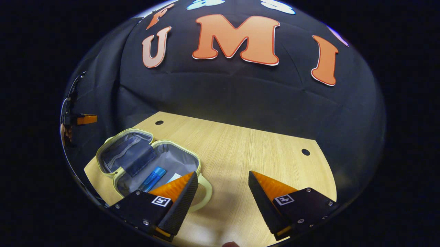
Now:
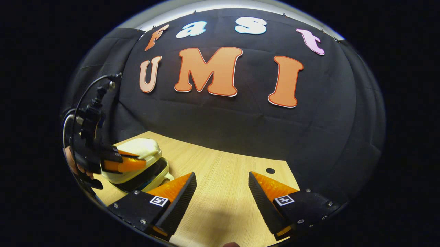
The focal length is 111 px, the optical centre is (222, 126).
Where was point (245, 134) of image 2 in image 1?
[284, 111]
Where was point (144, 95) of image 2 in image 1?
[150, 71]
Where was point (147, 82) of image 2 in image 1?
[153, 56]
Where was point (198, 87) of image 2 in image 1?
[227, 53]
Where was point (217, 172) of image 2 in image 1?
[256, 157]
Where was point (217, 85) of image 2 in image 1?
[253, 52]
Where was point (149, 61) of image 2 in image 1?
[154, 35]
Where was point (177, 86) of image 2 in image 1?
[196, 54]
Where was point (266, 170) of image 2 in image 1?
[302, 151]
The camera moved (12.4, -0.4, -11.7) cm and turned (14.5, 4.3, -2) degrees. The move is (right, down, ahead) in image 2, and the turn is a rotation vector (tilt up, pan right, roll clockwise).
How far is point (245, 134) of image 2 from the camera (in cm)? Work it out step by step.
Same point in image 1: (284, 111)
Lens distortion: too large to triangulate
Depth ≈ 59.6 cm
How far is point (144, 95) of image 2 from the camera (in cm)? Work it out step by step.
Same point in image 1: (150, 71)
Lens distortion: too large to triangulate
Depth ≈ 65.7 cm
